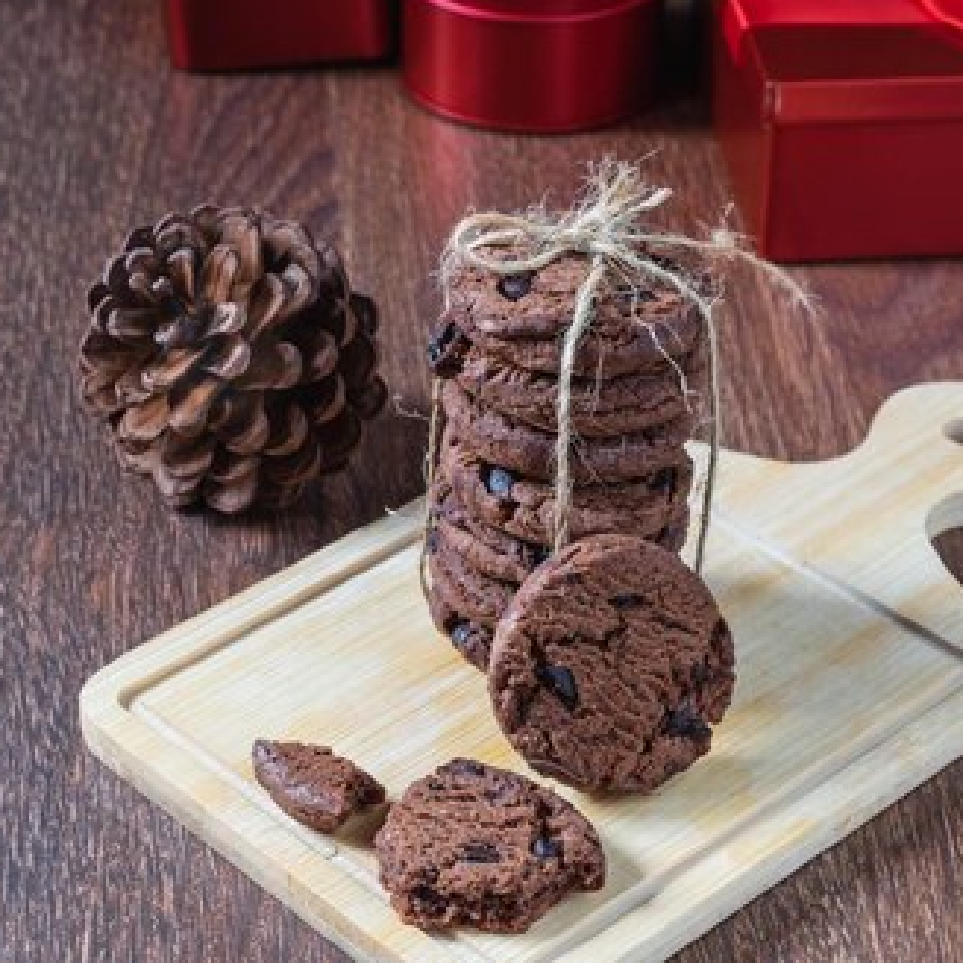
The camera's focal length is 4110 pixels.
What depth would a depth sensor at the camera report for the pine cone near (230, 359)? around 1.003 meters
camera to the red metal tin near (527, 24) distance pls around 1.196 meters
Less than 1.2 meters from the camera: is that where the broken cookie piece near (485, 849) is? yes
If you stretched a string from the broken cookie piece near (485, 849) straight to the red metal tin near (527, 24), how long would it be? around 0.361 meters
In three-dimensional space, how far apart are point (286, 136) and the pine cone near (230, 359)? around 0.239 meters
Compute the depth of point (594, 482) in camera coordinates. around 0.939 meters
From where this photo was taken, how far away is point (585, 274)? around 0.923 meters
